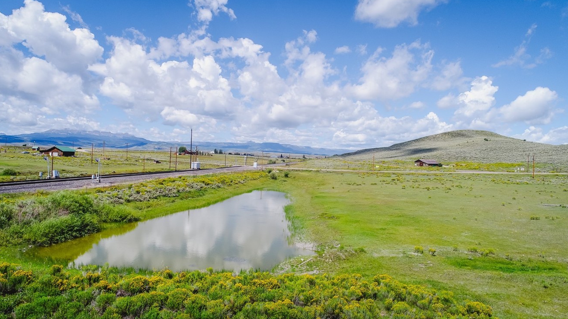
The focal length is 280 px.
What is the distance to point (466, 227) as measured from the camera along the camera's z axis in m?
18.7

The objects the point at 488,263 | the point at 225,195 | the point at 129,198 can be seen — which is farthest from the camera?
the point at 225,195

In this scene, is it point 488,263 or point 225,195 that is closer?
point 488,263

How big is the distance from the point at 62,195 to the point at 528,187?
5519 centimetres

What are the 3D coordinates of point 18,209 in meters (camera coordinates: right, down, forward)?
(-15.15, 2.88, 16.09)

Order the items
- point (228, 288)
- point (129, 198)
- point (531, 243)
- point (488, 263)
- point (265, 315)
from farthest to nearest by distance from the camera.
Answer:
1. point (129, 198)
2. point (531, 243)
3. point (488, 263)
4. point (228, 288)
5. point (265, 315)

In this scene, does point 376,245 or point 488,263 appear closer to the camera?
point 488,263

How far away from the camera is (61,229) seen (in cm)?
1596

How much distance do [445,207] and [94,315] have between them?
26603mm

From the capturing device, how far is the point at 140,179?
38.0 m

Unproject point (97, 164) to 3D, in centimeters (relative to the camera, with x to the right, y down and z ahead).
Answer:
(-4648, 139, 7053)

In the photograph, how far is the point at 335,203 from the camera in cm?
2826

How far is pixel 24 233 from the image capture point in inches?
585

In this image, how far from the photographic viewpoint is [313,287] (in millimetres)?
9710

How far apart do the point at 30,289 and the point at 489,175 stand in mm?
74470

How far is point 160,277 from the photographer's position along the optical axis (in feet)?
31.8

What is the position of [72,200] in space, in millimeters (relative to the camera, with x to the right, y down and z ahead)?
(-13696, 2656, 18266)

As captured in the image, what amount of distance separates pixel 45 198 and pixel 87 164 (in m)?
62.4

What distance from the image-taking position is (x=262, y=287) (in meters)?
9.38

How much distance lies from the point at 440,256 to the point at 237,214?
16.4 meters

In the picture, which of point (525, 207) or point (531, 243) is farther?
point (525, 207)

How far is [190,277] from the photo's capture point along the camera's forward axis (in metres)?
10.1

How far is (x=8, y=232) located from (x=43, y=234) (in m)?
1.51
